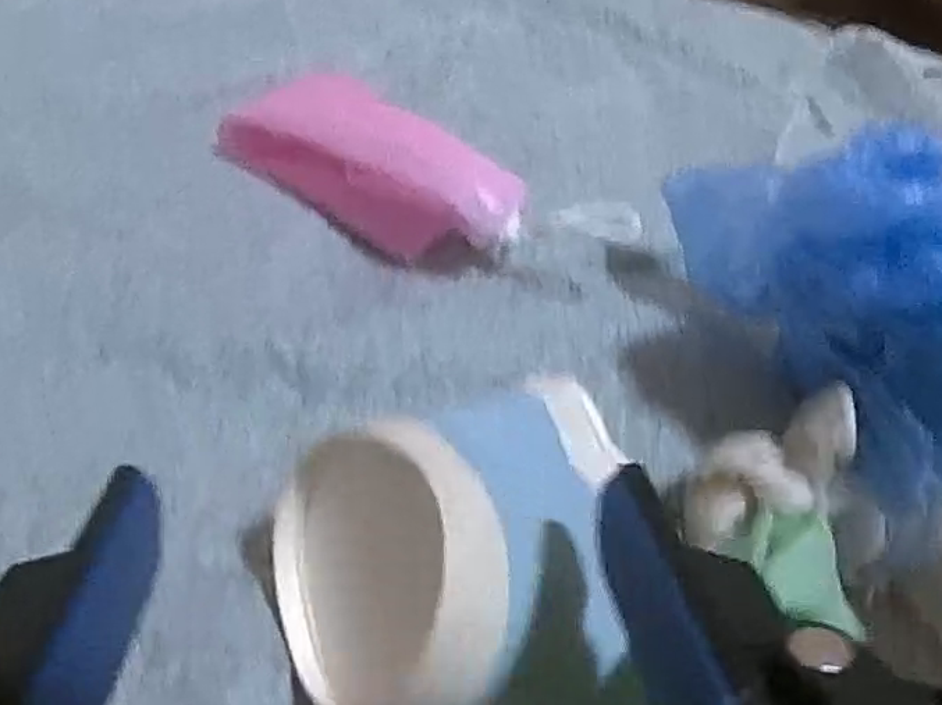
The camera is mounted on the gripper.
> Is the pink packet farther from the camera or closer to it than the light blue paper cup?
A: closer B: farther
B
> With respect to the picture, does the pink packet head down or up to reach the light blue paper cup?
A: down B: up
A
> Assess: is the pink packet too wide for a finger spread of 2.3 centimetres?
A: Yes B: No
A
